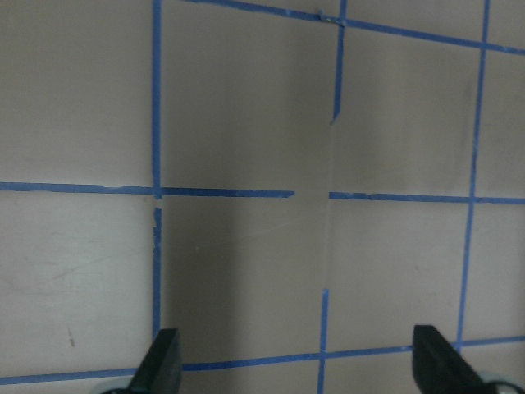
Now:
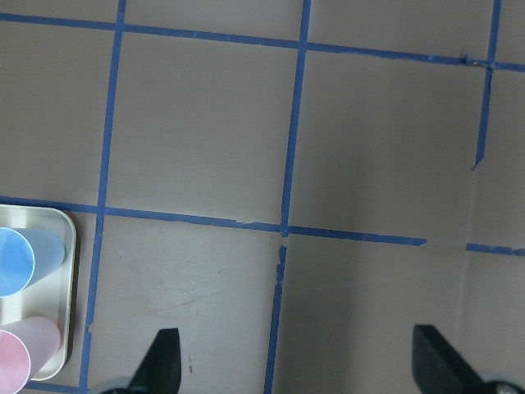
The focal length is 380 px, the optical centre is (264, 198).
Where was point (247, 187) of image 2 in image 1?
[113, 150]
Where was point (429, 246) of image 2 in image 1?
[297, 197]
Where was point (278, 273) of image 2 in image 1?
[155, 236]
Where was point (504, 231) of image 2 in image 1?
[360, 178]
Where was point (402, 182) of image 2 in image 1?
[269, 138]
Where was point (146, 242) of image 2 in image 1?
[1, 218]
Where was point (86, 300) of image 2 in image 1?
out of view
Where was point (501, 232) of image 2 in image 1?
[357, 179]
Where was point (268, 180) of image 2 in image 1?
[135, 141]
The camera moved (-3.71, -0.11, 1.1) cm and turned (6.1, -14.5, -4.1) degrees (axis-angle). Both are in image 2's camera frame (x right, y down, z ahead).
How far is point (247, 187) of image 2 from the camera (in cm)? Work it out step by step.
In image 1: (113, 150)
Lens distortion: small
Corrected for the turn = (113, 150) rotated by (-6.1, 14.5, 4.1) degrees = (219, 186)
Shift in x = 219 - 247 = -28 px
Pixels from centre = 219 - 264 = -45 px
Depth = (focal length · move right - pixels from centre · move ahead) / shift = (380 · (-3.71) - (-45) · 1.1) / (-28) = (-1409.8 - (-49.5)) / (-28) = -1360.3 / (-28) = 48.6 cm
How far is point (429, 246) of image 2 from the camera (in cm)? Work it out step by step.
In image 1: (297, 197)
Lens distortion: small
Corrected for the turn = (297, 197) rotated by (-6.1, 14.5, 4.1) degrees = (397, 245)
Shift in x = 397 - 429 = -32 px
Pixels from centre = 397 - 264 = 133 px
Depth = (focal length · move right - pixels from centre · move ahead) / shift = (380 · (-3.71) - 133 · 1.1) / (-32) = (-1409.8 - 146.3) / (-32) = -1556.1 / (-32) = 48.6 cm
